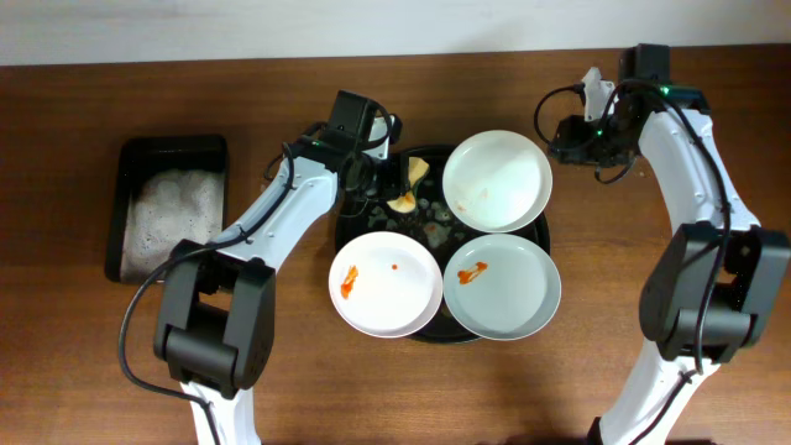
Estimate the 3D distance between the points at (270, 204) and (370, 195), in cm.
26.7
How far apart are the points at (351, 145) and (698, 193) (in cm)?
39.1
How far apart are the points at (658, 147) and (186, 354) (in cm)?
52.6
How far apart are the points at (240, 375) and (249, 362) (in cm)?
1.3
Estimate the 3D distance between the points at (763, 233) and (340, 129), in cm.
46.5
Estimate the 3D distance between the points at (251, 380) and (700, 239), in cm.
42.1
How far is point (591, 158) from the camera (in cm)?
81.3
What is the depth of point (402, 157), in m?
0.806
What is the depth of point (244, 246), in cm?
51.6
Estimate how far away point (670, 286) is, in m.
0.512
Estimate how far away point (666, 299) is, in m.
0.517
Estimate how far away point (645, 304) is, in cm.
56.3
